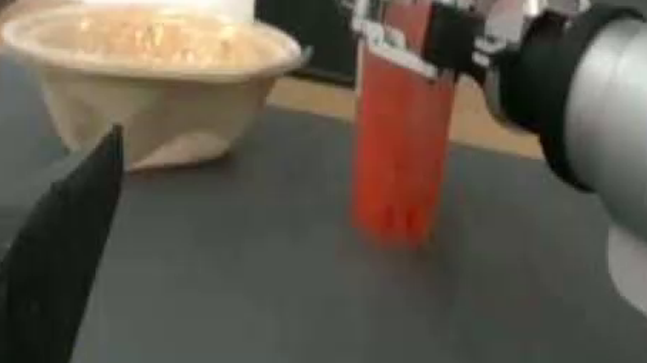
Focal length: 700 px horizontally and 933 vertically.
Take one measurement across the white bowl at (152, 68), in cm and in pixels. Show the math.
True size ≈ 12.8 cm
Edge pixels: (151, 167), (154, 6)
Size in pixels = √((154 − 151)² + (167 − 6)²) = 161 px
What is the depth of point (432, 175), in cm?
45.0
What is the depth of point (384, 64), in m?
0.427
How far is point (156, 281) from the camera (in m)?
0.380
